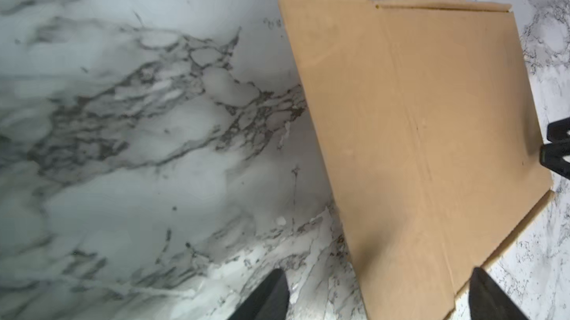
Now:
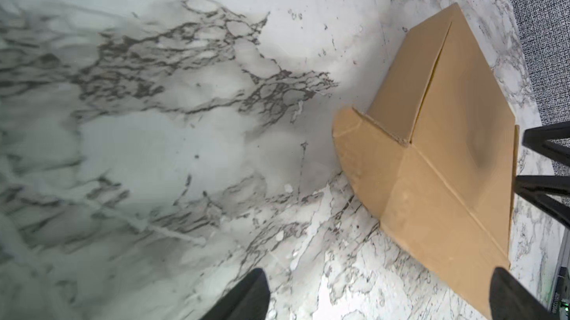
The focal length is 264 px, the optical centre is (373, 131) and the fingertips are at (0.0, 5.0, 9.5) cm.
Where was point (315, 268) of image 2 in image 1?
[319, 296]
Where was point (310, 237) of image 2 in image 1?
[310, 266]
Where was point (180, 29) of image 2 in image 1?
[137, 74]
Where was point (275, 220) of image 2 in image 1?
[269, 257]
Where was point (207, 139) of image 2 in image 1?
[183, 188]
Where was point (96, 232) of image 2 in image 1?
[78, 305]
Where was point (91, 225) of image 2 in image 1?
[73, 299]
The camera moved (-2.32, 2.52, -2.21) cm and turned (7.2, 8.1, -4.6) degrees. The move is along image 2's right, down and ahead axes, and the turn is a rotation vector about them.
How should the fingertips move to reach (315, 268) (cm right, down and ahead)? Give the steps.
Match in image 1: (319, 296)
Lens distortion: small
Without the rotation = (319, 296) rotated by (-7.2, -8.1, 4.6) degrees = (255, 348)
Shift in y = 348 - 268 = 80 px
Pixels from centre = 348 - 131 = 217 px
Depth = (focal length * move down - pixels from centre * move ahead) / shift = (264 * 2.52 - 217 * (-2.21)) / 80 = (665.28 - (-479.57)) / 80 = 1144.85 / 80 = 14.3 cm
Right of the camera ≈ -3.1 cm
Down from the camera ≈ 6.9 cm
From the fingertips = (right, down, depth) - fingertips = (-3.1, 6.9, 14.3) - (0.0, 5.0, 9.5) = (-3.1, 1.9, 4.8) cm
Between the fingers? no
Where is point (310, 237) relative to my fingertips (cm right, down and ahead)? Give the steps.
Match in image 1: (310, 266)
Lens distortion: small
Without the rotation = (310, 266) rotated by (-7.2, -8.1, 4.6) degrees = (248, 311)
Shift in y = 311 - 237 = 74 px
Pixels from centre = 311 - 131 = 180 px
Depth = (focal length * move down - pixels from centre * move ahead) / shift = (264 * 2.52 - 180 * (-2.21)) / 74 = (665.28 - (-397.8)) / 74 = 1063.08 / 74 = 14.4 cm
Right of the camera ≈ -3.5 cm
Down from the camera ≈ 5.4 cm
From the fingertips = (right, down, depth) - fingertips = (-3.5, 5.4, 14.4) - (0.0, 5.0, 9.5) = (-3.5, 0.4, 4.9) cm
Between the fingers? no
